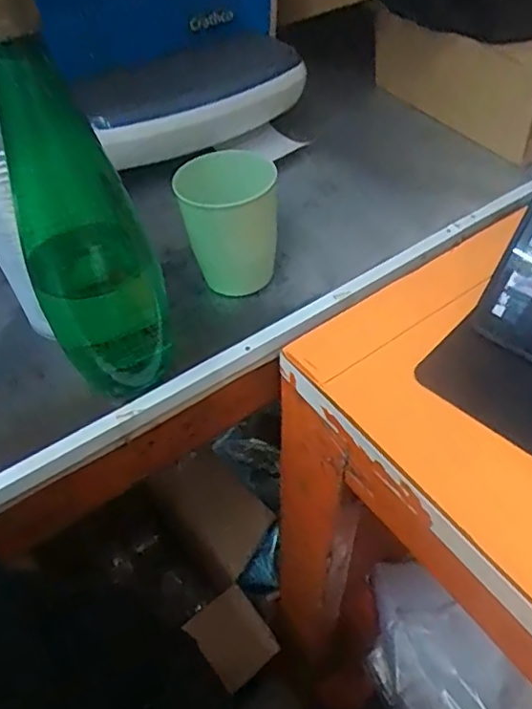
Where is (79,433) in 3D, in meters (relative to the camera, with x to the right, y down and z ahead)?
(-0.125, 0.053, 0.397)

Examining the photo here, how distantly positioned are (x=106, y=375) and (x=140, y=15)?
311mm

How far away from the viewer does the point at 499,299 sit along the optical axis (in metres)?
0.423

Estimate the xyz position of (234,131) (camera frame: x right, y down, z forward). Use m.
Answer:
(-0.033, -0.232, 0.611)

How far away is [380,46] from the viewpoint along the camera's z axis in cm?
68.9

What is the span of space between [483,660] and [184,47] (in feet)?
2.918

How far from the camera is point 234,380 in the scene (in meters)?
0.454

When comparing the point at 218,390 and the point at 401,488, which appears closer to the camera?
the point at 401,488

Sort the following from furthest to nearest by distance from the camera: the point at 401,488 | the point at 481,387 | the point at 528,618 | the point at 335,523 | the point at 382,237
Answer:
the point at 382,237
the point at 335,523
the point at 481,387
the point at 401,488
the point at 528,618

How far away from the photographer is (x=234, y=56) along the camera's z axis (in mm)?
741

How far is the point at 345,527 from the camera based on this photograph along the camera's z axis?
20.93 inches

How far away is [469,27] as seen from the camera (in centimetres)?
56.9

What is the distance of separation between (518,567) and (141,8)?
0.497 meters

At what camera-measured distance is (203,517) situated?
89.1 cm

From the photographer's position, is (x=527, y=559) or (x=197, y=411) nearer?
(x=527, y=559)

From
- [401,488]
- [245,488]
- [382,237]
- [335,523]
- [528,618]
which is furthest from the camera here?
[245,488]

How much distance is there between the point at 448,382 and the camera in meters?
0.420

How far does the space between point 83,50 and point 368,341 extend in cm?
32.2

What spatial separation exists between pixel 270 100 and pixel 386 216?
0.172 metres

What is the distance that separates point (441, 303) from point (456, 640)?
2.070 ft

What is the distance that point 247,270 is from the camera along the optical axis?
478mm

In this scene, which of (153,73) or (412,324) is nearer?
(412,324)

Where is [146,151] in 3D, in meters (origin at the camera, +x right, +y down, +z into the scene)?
(-0.114, -0.194, 0.563)
